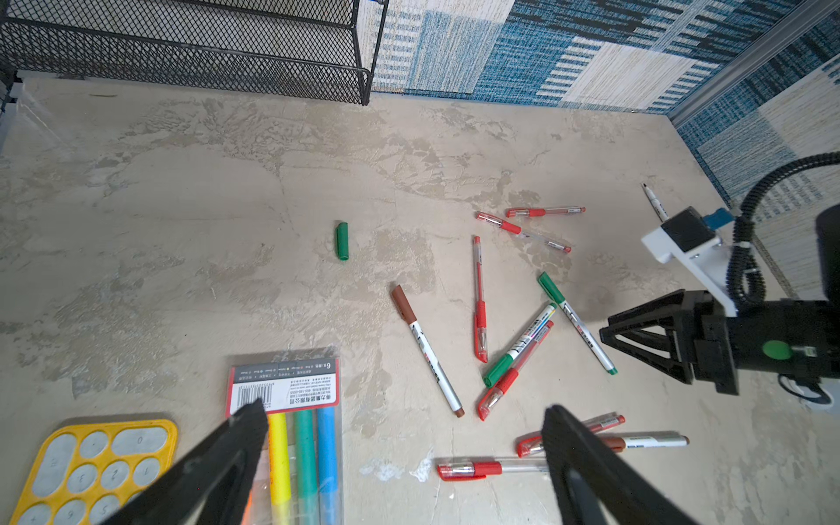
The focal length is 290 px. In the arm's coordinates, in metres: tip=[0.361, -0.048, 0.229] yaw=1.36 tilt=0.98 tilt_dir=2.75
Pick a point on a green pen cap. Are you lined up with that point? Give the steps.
Green pen cap: pixel (342, 239)
Spot straight below the gripper: (350, 421)
Offset right in the image ~ -0.023 m
Offset up in the image ~ 0.172 m
Image right, in the arm's axes = (cos(yaw), sin(yaw)) = (cos(1.36), sin(1.36)) = (0.209, 0.978)
Image up, in the arm's axes = (-sin(yaw), cos(yaw)) = (-0.978, 0.209)
Move = offset right * image right + offset up * image up = -0.023 * (0.209, 0.978) + 0.172 * (-0.978, 0.209) = (-0.173, 0.013) m
Goal = tip + move = (0.361, -0.048) + (-0.173, 0.013) = (0.188, -0.035) m
Distance to move = sqrt((-0.173)**2 + 0.013**2) = 0.173 m
Lined up (within 0.02 m)? 0.173 >= 0.02, so no
